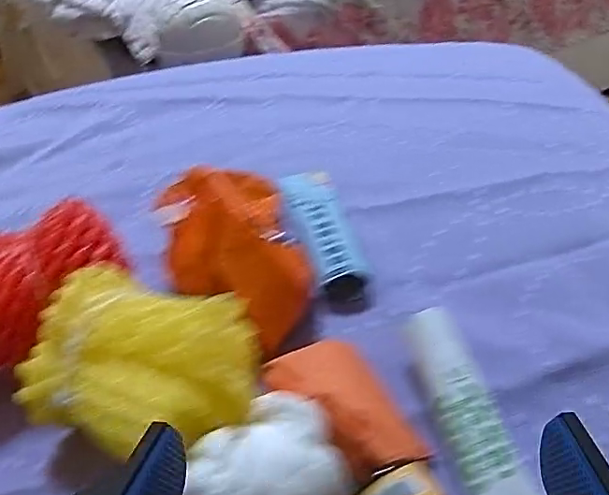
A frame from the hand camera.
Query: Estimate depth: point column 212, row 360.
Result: 142 mm
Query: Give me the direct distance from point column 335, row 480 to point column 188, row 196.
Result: 116 mm
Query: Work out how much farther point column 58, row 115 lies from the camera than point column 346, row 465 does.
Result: 210 mm
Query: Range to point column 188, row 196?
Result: 208 mm
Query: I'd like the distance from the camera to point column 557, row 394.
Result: 174 mm
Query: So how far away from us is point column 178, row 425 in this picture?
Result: 136 mm
